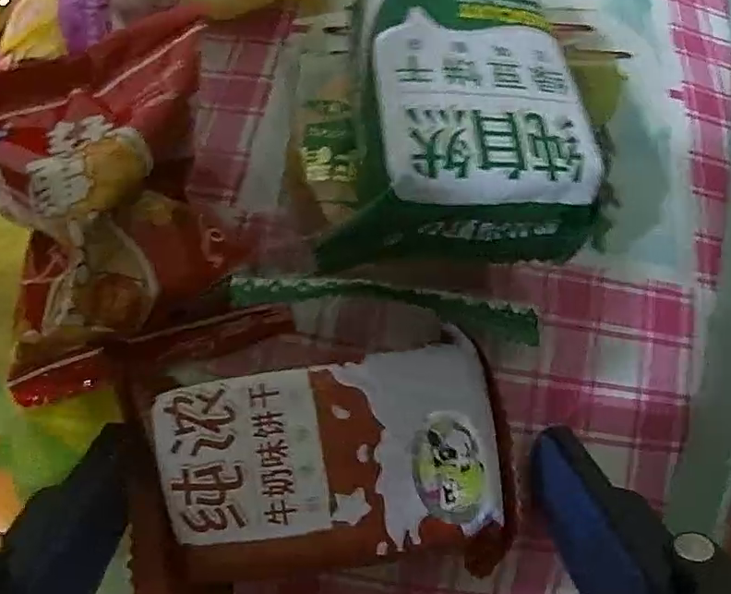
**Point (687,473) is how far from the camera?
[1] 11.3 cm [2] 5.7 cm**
1

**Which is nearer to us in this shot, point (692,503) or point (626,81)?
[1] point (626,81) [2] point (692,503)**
2

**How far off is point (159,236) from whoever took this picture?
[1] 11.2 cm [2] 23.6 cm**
1

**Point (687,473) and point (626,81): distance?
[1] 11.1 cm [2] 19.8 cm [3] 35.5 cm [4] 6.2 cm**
1

